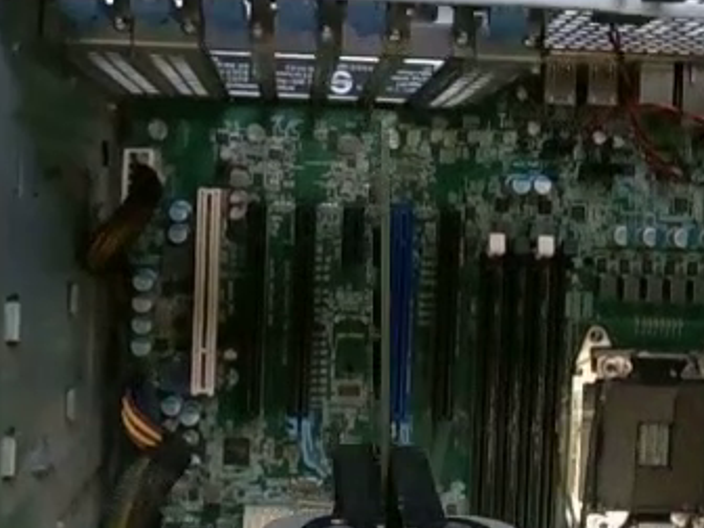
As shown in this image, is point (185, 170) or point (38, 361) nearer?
point (38, 361)

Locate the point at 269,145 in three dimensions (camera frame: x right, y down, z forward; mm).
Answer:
(-36, -51, 354)

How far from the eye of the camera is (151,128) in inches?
13.73

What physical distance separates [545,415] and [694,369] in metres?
0.070

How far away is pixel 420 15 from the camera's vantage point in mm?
243

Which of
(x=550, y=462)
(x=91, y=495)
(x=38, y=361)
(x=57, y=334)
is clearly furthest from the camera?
(x=550, y=462)

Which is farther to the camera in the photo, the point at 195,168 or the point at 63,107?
the point at 195,168

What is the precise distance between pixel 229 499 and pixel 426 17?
0.728ft

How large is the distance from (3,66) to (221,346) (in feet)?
0.559

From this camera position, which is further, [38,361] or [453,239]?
[453,239]

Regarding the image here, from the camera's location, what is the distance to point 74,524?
31.2 cm

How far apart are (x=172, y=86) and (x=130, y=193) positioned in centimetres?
5.3

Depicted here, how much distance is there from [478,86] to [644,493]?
19.9 centimetres

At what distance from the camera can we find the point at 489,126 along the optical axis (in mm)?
361

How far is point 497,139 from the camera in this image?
36.2cm

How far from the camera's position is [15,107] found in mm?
223

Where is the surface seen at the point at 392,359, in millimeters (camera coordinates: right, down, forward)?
(17, 40, 354)

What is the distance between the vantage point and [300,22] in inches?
9.36

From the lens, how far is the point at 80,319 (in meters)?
0.308

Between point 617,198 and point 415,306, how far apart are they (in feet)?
0.331

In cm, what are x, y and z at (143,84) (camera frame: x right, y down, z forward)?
(-8.1, -6.9, 31.4)

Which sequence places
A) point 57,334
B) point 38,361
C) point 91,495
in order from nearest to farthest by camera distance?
point 38,361
point 57,334
point 91,495

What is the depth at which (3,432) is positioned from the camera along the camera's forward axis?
227 millimetres
